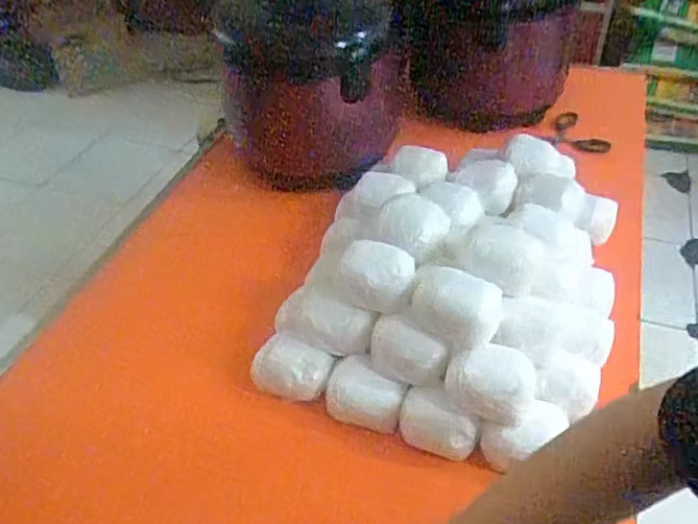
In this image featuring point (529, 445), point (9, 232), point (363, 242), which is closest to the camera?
point (529, 445)

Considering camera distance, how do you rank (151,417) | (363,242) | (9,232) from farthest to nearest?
1. (151,417)
2. (9,232)
3. (363,242)

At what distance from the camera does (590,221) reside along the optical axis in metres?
0.730

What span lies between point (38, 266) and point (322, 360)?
14.66 inches

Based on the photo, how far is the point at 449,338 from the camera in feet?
1.858

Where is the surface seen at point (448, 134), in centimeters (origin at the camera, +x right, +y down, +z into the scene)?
(12.1, -15.6, 75.3)

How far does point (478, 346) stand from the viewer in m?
0.563

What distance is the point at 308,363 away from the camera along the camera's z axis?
1.987ft

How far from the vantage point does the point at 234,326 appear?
32.71 inches

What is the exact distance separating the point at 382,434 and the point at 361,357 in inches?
3.05

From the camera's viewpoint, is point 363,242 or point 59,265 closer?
point 363,242

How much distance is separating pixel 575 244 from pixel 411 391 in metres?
0.268

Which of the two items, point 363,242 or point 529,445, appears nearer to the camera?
point 529,445

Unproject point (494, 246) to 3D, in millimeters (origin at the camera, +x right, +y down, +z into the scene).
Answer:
(141, -15, 601)

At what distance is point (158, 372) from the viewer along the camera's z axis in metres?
0.790

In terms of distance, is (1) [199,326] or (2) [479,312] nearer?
(2) [479,312]

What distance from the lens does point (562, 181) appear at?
723mm

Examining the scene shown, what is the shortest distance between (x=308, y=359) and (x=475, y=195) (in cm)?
28.7

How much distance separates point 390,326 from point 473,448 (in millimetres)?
132

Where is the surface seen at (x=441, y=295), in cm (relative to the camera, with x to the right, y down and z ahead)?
(8.6, 3.1, 57.3)

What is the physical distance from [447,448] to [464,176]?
1.029 ft

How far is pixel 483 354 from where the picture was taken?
0.561 meters

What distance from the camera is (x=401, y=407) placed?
1.919ft
